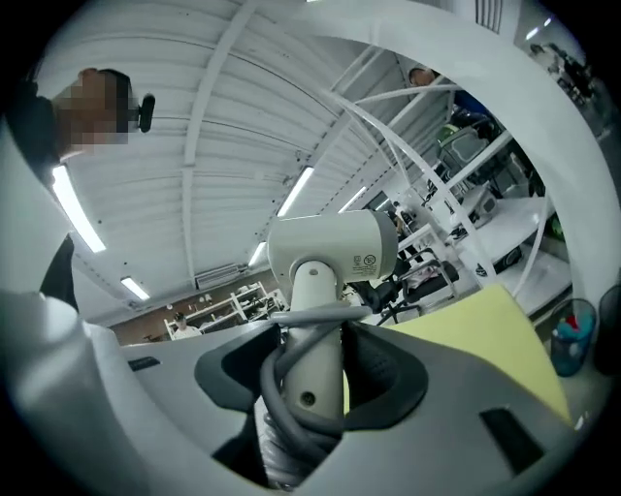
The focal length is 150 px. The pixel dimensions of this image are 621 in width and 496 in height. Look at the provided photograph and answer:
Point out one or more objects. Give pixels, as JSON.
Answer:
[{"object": "grey cord", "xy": [272, 388]}]

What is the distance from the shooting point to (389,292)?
1507mm

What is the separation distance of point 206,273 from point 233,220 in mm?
2071

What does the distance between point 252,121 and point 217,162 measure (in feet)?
2.291

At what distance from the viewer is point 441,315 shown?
1.251 feet

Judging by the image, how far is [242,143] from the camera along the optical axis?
1.583 metres

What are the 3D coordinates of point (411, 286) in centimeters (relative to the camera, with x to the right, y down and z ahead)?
(92.6, 34.4, 118.3)

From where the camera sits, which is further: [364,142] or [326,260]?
[364,142]

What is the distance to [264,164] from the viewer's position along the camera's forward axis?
2.089 m

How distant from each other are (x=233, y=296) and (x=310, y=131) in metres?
4.447

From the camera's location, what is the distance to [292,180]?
2.251 meters

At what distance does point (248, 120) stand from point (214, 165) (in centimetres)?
73.1

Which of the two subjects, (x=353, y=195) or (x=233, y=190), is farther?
(x=353, y=195)

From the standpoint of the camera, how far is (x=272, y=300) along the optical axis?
3.718 meters

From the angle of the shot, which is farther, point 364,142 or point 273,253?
point 364,142

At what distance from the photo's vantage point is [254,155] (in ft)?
6.086

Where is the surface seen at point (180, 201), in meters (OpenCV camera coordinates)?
(-1.913, -0.693, 1.681)

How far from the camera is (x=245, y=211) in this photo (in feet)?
9.263
